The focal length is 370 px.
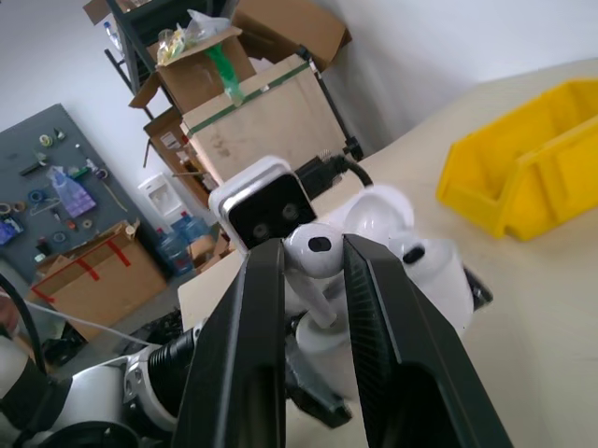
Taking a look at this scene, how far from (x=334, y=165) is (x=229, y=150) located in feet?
3.238

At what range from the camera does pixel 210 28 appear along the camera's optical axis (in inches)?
43.14

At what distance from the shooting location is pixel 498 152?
0.429 meters

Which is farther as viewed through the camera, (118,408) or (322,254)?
(118,408)

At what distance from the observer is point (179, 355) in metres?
0.273

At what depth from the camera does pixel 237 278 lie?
3.02 inches

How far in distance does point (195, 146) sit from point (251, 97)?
9.08 inches

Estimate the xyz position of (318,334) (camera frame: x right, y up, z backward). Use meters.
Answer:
(0.008, -0.034, -0.115)

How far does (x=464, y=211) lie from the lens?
0.385m

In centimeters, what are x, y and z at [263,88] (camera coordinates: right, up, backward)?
(-9.3, 42.8, -115.3)

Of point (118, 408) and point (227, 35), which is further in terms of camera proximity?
point (227, 35)

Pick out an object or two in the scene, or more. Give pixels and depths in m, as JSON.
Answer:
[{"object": "earbuds", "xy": [317, 255], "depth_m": 0.098}]

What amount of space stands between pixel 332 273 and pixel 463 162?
15.05 inches

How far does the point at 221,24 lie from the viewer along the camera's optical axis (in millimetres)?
1115

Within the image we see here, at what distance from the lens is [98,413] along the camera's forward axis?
0.827 feet

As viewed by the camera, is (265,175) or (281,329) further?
(265,175)

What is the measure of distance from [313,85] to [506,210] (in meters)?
0.995

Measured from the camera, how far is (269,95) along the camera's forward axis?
1.166 m
